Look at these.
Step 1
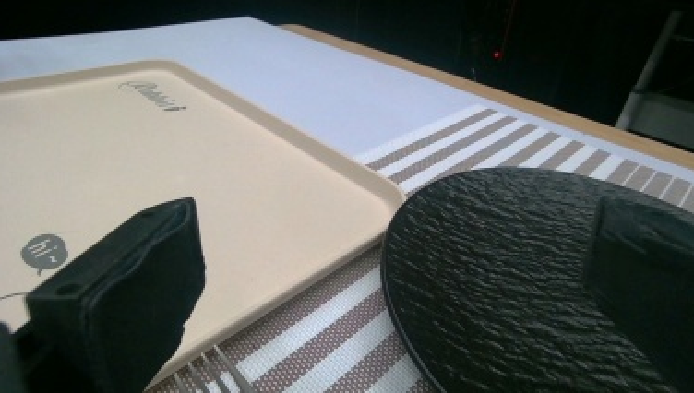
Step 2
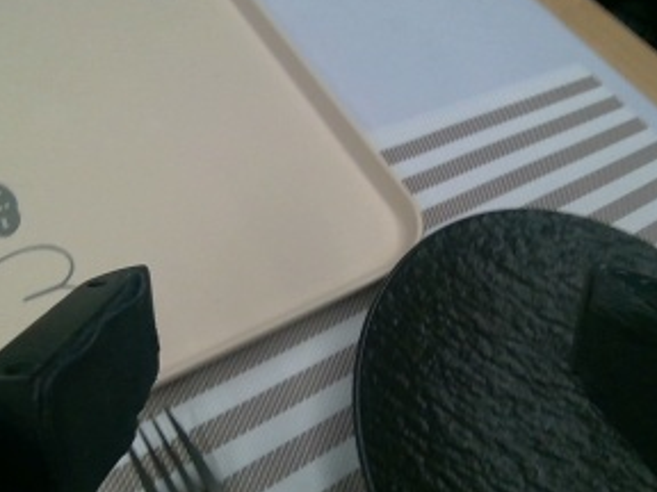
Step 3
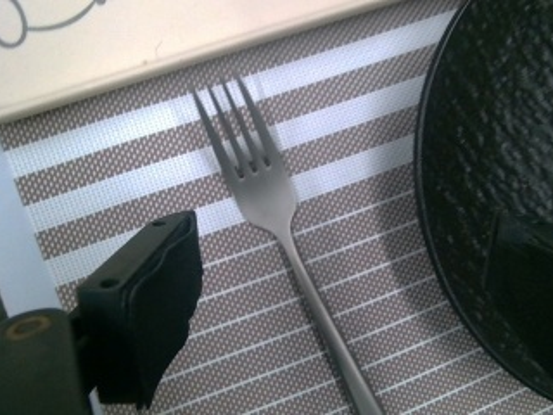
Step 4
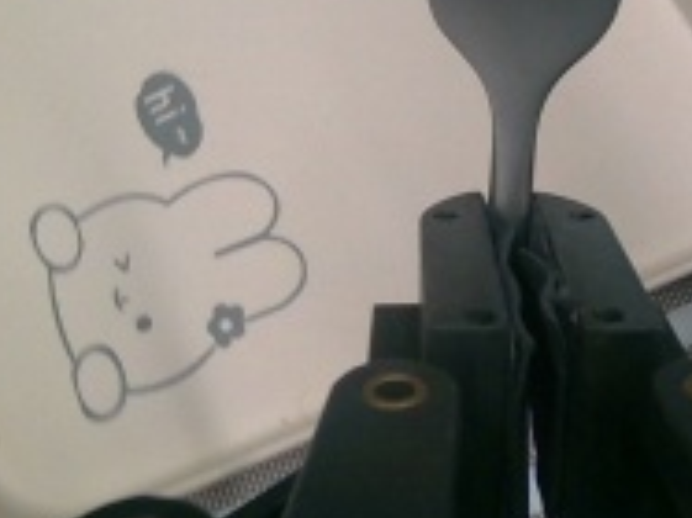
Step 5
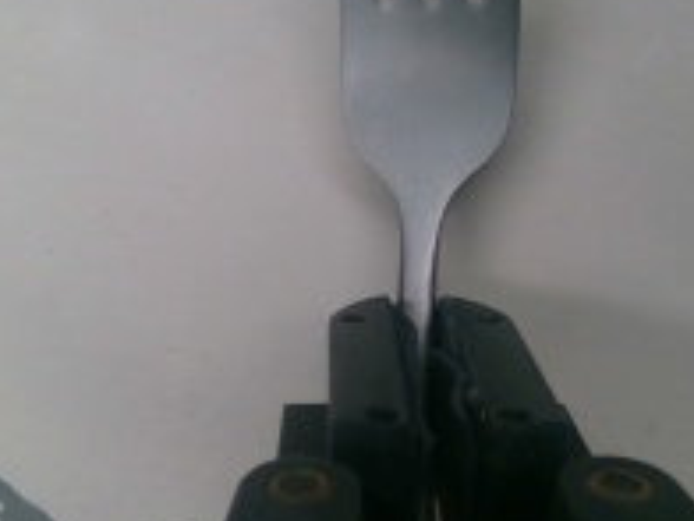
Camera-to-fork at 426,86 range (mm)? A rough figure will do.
95 millimetres
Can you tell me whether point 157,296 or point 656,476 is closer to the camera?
point 656,476
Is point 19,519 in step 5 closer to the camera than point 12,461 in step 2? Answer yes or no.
no
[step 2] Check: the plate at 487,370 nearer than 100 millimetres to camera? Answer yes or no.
no
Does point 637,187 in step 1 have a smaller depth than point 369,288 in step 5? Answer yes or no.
no
